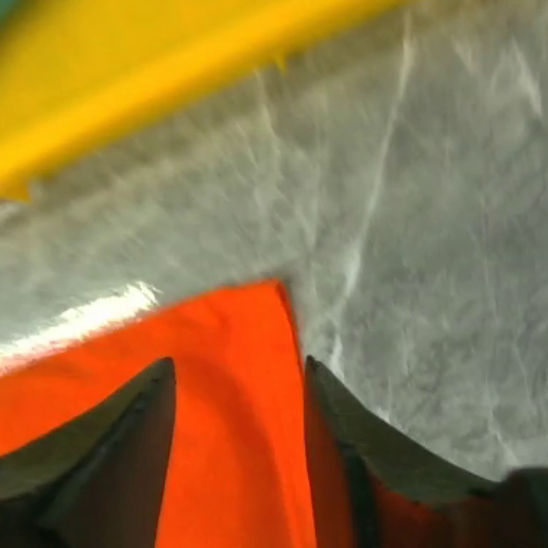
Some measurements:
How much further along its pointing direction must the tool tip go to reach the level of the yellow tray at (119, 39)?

16.7cm or so.

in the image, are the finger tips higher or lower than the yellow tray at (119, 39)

In the image, the finger tips appear lower than the yellow tray at (119, 39).

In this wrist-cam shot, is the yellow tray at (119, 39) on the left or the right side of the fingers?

From what I can see, left.

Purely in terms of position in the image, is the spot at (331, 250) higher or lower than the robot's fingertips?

In the image, the spot at (331, 250) appears higher than the robot's fingertips.

